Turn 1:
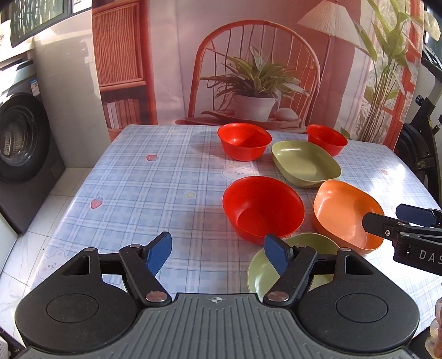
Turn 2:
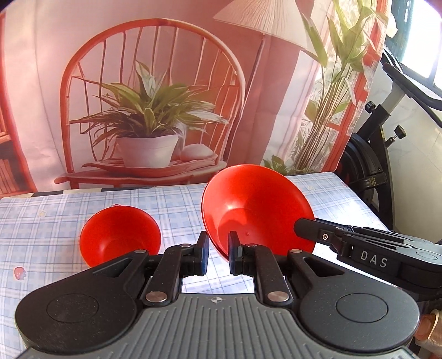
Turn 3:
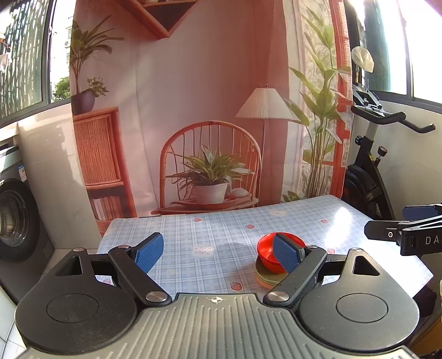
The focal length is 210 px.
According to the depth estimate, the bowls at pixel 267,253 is 46 cm from the camera.
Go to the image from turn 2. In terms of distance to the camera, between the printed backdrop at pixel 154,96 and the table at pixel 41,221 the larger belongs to the printed backdrop.
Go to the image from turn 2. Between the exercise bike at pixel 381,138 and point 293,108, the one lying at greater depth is the exercise bike at pixel 381,138.
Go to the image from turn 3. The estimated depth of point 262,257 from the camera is 44 cm.
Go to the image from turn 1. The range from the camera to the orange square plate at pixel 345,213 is 33 cm.
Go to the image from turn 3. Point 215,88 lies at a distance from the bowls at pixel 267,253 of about 59 cm.
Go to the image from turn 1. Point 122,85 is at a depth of 60 cm.
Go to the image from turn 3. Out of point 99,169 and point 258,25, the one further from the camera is point 99,169.
